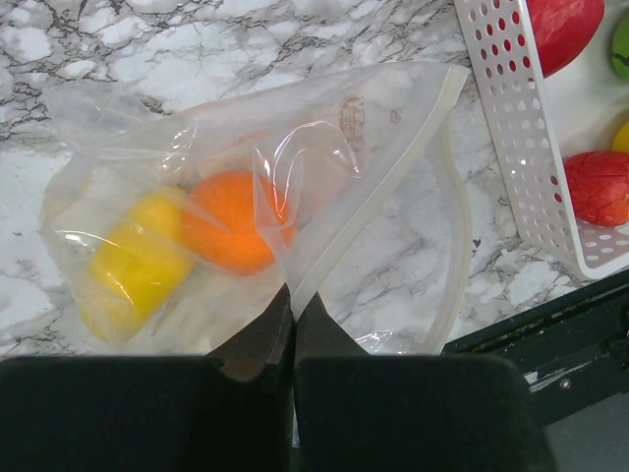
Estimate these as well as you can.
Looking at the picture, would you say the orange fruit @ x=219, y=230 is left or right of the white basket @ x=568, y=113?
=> Left
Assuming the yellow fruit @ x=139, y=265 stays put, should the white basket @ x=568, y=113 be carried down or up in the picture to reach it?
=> Down
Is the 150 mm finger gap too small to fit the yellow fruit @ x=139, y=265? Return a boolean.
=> False
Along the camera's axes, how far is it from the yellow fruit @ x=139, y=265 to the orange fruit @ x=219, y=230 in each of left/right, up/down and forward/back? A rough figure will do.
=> Right: 61 mm, up: 24 mm, back: 12 mm
